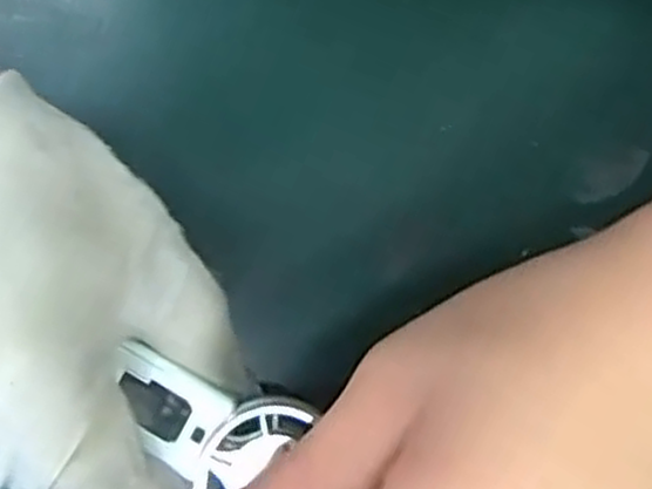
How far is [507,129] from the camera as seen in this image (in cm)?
29.9

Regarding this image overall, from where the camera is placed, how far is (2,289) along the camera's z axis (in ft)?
0.601

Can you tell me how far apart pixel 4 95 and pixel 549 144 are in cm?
18.0

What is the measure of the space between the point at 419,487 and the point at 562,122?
16.1 centimetres

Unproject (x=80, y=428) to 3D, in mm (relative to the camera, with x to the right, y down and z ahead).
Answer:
(-55, 41, 191)

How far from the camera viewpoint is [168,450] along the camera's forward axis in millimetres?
225

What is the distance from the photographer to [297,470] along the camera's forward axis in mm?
203

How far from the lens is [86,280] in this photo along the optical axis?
0.194 metres

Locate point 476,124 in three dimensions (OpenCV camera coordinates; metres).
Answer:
(0.048, -0.040, 0.297)

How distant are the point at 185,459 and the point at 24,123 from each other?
0.094 meters

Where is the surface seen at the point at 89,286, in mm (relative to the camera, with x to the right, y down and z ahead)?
(-54, 10, 195)

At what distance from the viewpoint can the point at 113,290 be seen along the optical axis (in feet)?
0.661

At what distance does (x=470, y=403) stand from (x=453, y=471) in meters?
0.014

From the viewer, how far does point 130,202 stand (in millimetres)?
215

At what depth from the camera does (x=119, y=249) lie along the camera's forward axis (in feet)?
0.675

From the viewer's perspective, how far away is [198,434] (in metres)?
0.226

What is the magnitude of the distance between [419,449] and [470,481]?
0.042ft
